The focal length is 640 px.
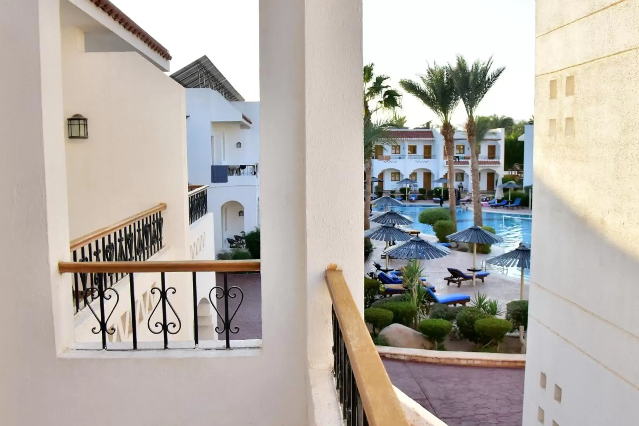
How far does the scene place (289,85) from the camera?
3203 millimetres

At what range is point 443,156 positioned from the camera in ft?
150

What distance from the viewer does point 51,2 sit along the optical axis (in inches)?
133

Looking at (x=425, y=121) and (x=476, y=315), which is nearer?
(x=476, y=315)

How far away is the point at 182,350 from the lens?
339 centimetres

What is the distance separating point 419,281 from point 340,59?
556 inches

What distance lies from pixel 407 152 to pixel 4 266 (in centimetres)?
4467

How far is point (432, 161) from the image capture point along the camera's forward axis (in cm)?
4667

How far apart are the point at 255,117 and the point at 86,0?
23232mm

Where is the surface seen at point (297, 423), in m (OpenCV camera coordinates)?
(-0.12, 1.10, 3.35)

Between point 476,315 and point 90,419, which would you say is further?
point 476,315

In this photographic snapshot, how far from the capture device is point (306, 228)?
9.84ft

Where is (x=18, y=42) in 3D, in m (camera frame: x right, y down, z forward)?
(-1.46, -0.83, 3.19)

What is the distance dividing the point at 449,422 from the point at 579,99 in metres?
5.23

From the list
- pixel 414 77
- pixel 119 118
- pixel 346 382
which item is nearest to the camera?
pixel 346 382

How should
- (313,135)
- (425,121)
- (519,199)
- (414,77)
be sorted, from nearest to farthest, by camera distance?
(313,135) < (414,77) < (519,199) < (425,121)

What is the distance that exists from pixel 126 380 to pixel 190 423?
15.8 inches

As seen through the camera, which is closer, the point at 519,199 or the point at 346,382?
the point at 346,382

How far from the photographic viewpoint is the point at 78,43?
7.41m

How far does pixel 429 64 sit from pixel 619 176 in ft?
67.7

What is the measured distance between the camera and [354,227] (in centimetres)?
302

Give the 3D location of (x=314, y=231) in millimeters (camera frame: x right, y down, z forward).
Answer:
(-22, 85, 2992)

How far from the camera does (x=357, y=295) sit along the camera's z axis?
3.03 metres
